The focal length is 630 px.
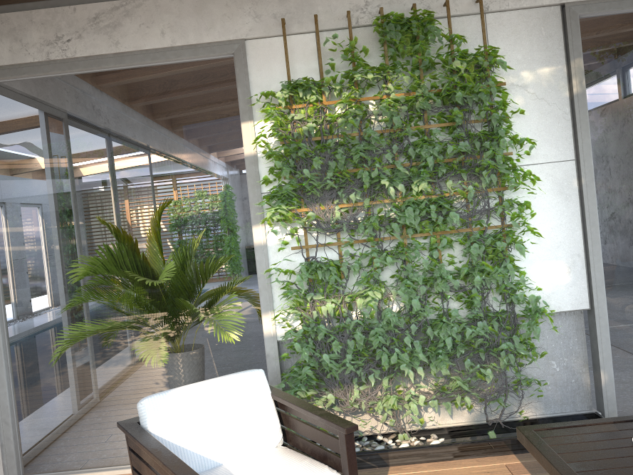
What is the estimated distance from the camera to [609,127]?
3.99 metres

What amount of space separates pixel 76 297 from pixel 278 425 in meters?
1.69

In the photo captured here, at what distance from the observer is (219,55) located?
394 cm

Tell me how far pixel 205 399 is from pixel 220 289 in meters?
1.11

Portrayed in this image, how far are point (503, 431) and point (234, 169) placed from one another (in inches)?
91.8

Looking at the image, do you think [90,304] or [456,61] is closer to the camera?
[456,61]

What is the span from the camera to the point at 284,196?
3.86 meters

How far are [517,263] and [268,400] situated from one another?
183 cm

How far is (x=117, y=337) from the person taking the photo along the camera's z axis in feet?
13.2

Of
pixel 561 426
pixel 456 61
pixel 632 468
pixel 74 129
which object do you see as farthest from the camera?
pixel 74 129

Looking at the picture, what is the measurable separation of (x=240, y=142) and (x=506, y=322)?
6.53ft

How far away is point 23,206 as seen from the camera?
400 cm

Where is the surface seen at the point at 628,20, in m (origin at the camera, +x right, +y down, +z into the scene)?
(1.95, -1.36, 3.96)

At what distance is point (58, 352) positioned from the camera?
403 cm

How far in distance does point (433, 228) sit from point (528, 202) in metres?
0.60

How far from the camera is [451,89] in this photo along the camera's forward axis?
3771 mm

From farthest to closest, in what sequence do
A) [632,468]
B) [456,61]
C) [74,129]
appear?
[74,129], [456,61], [632,468]

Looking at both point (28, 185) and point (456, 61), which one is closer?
point (456, 61)

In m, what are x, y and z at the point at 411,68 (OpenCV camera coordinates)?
(0.58, -1.02, 3.82)

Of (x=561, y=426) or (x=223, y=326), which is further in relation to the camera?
(x=223, y=326)

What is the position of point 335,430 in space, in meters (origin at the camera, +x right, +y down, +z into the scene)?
(0.08, 0.87, 2.85)

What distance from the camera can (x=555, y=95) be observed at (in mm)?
3958

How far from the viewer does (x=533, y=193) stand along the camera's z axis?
3833 millimetres
